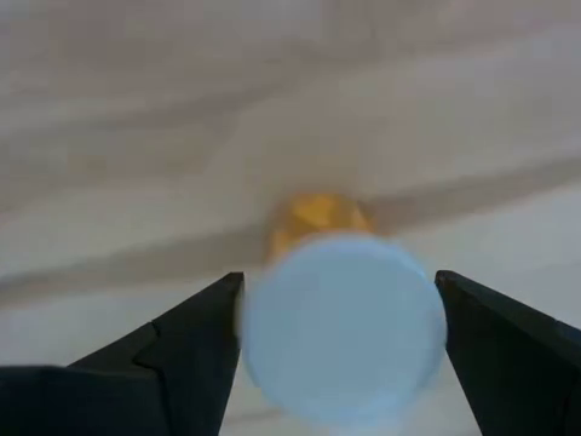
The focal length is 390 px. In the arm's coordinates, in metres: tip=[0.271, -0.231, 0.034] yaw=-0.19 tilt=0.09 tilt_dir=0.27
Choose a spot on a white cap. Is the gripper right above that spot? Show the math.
White cap: pixel (344, 315)
Spot straight below the gripper: (340, 290)
Error right in the image ≈ -0.004 m
Error up in the image ≈ 0.009 m (as if seen from straight overhead; perspective puts the point's pixel below the landing spot)
Image right, in the arm's axes = (cos(yaw), sin(yaw)) = (cos(-0.19), sin(-0.19)) = (0.982, -0.189)
Image up, in the arm's axes = (-sin(yaw), cos(yaw)) = (0.189, 0.982)
Move = error right × image right + error up × image up = -0.004 × (0.982, -0.189) + 0.009 × (0.189, 0.982) = (-0.002, 0.010) m
Goal = tip + move = (0.271, -0.231) + (-0.002, 0.010) = (0.269, -0.221) m
Distance to move = √((-0.002)² + 0.010²) = 0.010 m
Lined up (within 0.02 m)? 0.010 < 0.02, so yes
